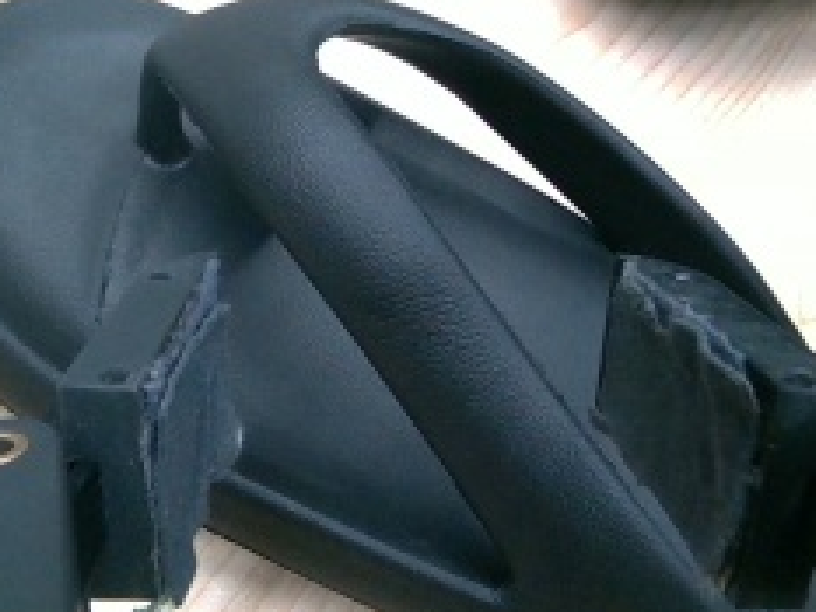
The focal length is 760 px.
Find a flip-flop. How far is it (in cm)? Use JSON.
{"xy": [131, 134], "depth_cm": 18.1}
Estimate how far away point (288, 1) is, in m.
0.15
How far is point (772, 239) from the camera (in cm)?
24.1
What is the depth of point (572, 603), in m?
0.14
